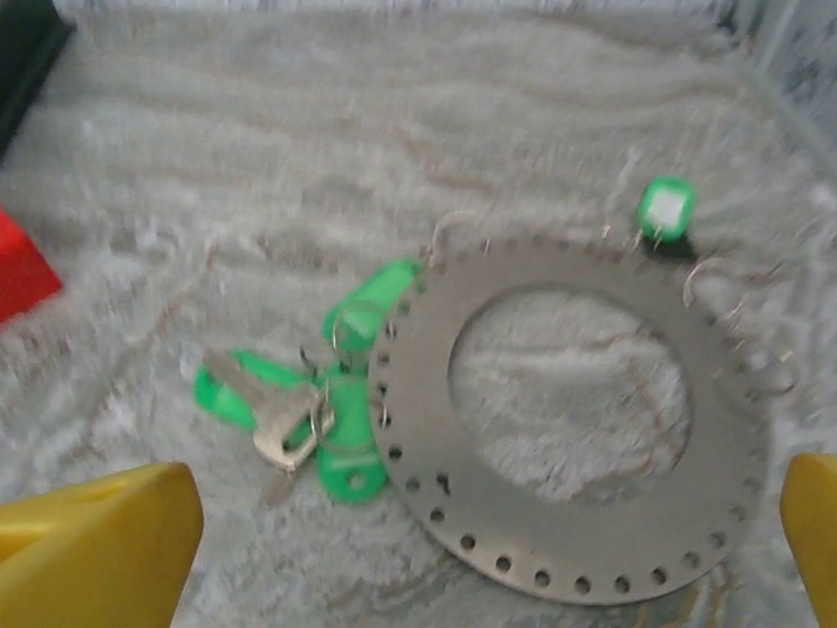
Question: Suppose the picture is mirrored top-to-bottom. Is the keys at pixel (325, 408) then to the left or right of the red block at pixel (21, 264)?
Answer: Right.

Question: To tap the red block at pixel (21, 264) on the edge farthest from the gripper, which edge should the gripper aim for, left or right as seen by the camera?
Answer: Left.

Question: If the robot must leave behind whichever item appears nearer the top of the photo, which of the keys at pixel (325, 408) or the red block at pixel (21, 264) does it take?
Answer: The keys.

Question: Suppose the image is a map with north at the top. Is the keys at pixel (325, 408) north of the red block at pixel (21, 264)?
Answer: No.

